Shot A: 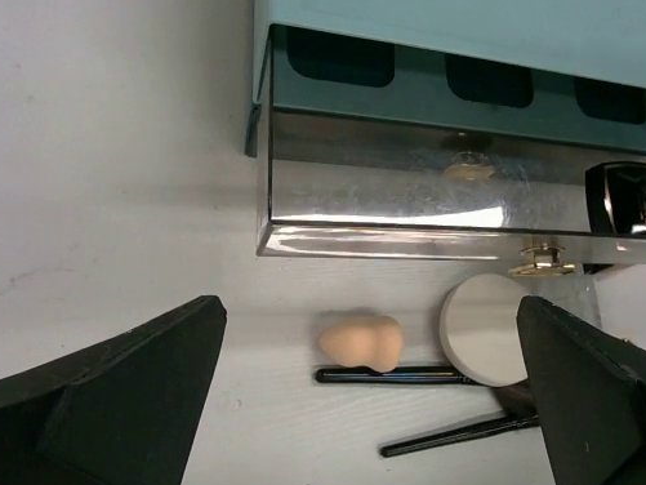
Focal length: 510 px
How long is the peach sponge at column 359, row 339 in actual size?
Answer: Roughly 58 millimeters.
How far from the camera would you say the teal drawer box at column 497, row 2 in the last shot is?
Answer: Roughly 280 millimeters.
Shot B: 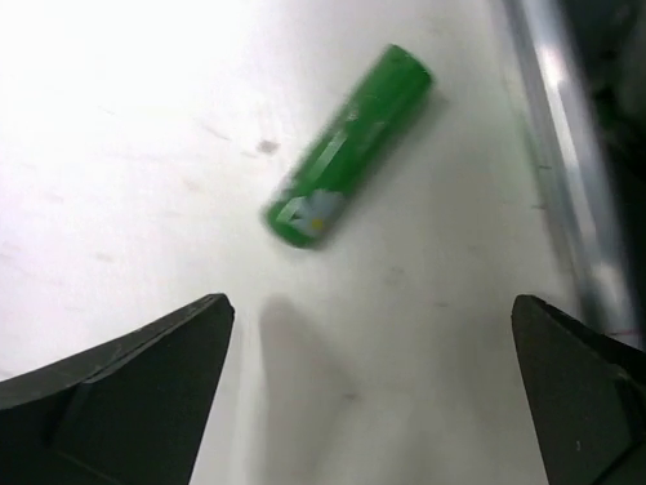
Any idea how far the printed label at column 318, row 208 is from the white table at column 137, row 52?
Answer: Roughly 99 millimeters.
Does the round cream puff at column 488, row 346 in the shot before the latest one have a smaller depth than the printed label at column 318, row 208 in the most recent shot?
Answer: No.
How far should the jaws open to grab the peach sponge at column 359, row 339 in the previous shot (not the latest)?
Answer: Roughly 36 millimeters.
